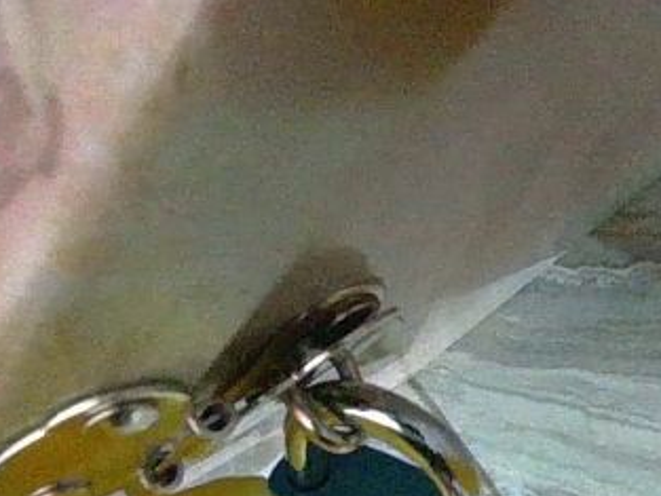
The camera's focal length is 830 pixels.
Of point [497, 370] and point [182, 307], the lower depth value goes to point [182, 307].
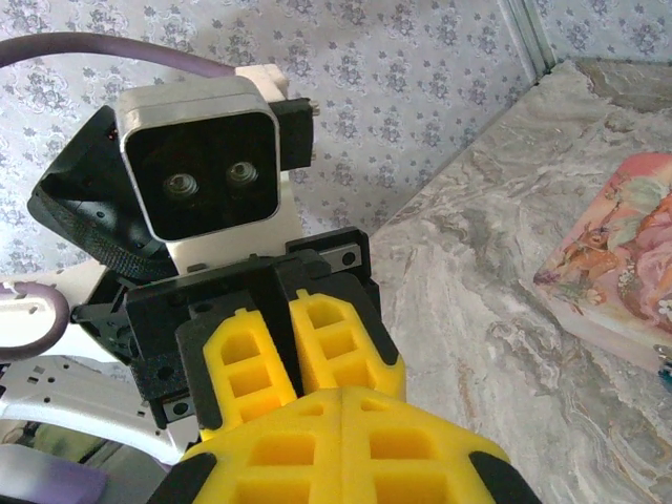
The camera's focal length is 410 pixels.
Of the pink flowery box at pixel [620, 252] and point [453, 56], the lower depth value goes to the pink flowery box at pixel [620, 252].
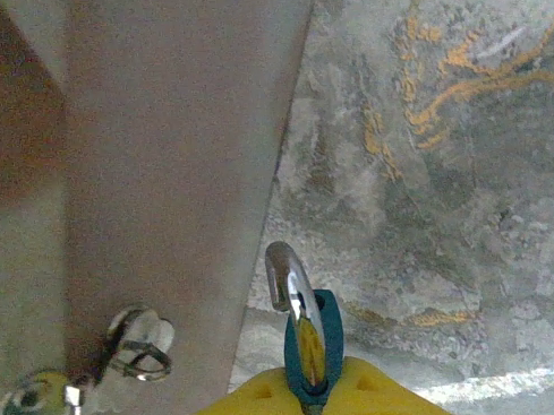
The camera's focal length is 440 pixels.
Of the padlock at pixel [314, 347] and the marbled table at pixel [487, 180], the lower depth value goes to the padlock.
